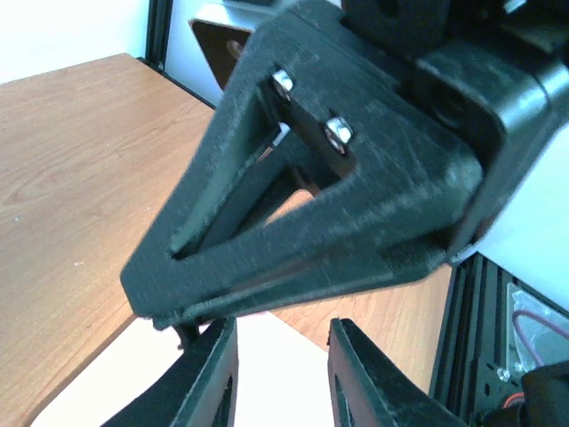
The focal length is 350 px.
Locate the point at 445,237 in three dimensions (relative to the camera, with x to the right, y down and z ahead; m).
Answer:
(0.043, 0.006, 0.090)

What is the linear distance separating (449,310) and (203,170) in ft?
1.743

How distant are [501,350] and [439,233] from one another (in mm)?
504

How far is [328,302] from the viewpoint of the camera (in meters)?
0.437

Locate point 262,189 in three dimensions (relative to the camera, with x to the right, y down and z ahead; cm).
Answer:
(-0.6, -0.8, 11.3)

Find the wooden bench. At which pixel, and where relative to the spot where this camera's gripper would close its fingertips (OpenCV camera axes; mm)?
(71, 178), offset (-261, -80, 333)

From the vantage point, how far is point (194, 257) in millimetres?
81

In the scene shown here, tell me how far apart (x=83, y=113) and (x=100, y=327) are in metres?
0.337

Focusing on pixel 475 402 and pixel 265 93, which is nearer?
pixel 265 93

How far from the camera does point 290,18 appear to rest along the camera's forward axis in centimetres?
8.6

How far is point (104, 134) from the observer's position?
0.496 m

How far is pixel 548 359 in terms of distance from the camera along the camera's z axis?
1.636 feet

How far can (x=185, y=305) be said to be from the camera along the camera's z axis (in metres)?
0.081

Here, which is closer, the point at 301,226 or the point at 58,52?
the point at 301,226

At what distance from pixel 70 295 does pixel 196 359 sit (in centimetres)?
33.4

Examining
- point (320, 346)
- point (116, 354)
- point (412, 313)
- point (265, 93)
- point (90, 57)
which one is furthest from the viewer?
point (90, 57)

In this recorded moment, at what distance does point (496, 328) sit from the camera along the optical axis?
0.507m

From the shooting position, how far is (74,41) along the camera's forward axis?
0.550 metres
